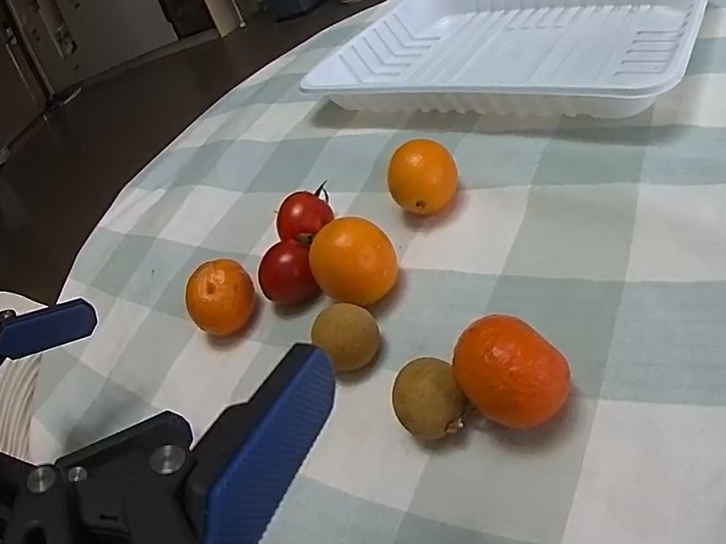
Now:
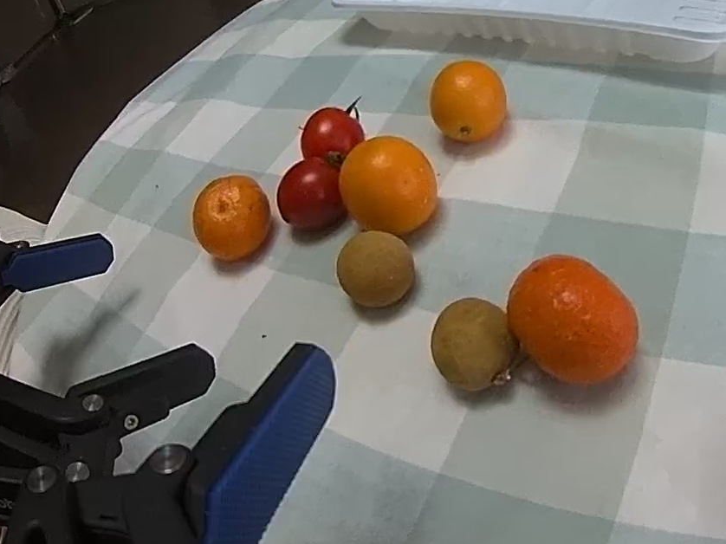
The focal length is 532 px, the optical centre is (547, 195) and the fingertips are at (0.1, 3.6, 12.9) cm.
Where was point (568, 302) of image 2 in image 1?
[496, 357]
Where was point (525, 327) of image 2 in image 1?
[465, 381]
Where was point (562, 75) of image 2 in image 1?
[510, 142]
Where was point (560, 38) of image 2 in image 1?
[508, 107]
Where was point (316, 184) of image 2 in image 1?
[291, 263]
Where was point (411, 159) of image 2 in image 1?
[370, 237]
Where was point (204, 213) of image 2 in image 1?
[195, 295]
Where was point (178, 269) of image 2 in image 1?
[176, 347]
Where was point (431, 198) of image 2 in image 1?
[391, 271]
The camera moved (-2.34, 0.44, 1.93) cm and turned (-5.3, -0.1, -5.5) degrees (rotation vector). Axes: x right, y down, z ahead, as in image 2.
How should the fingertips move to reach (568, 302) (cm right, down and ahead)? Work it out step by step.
Same point in image 1: (496, 357)
Lens distortion: small
Without the rotation = (496, 357) rotated by (5.3, 0.1, 5.5) degrees = (485, 299)
Shift in x = 485 - 568 = -83 px
Pixels from centre = 485 - 547 = -62 px
Depth = (focal length × move right - pixels from centre × move ahead) / shift = (532 × (-2.34) - (-62) × 1.93) / (-83) = (-1244.88 - (-119.66)) / (-83) = -1125.22 / (-83) = 13.6 cm
Right of the camera = (x - centre x) × depth / focal length = (568 - 547) × 13.6 / 532 = 0.5 cm
Down from the camera = (y - centre y) × depth / focal length = (302 - 195) × 13.6 / 532 = 2.7 cm
Offset = (right, down, depth) - fingertips = (0.5, 2.7, 13.6) - (0.1, 3.6, 12.9) = (0.4, -0.9, 0.7) cm
Between the fingers? maybe
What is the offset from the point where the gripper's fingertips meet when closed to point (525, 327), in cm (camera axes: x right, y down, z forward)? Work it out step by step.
Same point in image 1: (465, 381)
Lens distortion: small
Without the rotation = (465, 381) rotated by (5.3, 0.1, 5.5) degrees = (453, 319)
Shift in x = 453 - 525 = -72 px
Pixels from centre = 453 - 547 = -94 px
Depth = (focal length × move right - pixels from centre × move ahead) / shift = (532 × (-2.34) - (-94) × 1.93) / (-72) = (-1244.88 - (-181.42)) / (-72) = -1063.46 / (-72) = 14.8 cm
Right of the camera = (x - centre x) × depth / focal length = (525 - 547) × 14.8 / 532 = -0.6 cm
Down from the camera = (y - centre y) × depth / focal length = (327 - 195) × 14.8 / 532 = 3.7 cm
Offset = (right, down, depth) - fingertips = (-0.6, 3.7, 14.8) - (0.1, 3.6, 12.9) = (-0.7, 0.1, 1.9) cm
Between the fingers? no
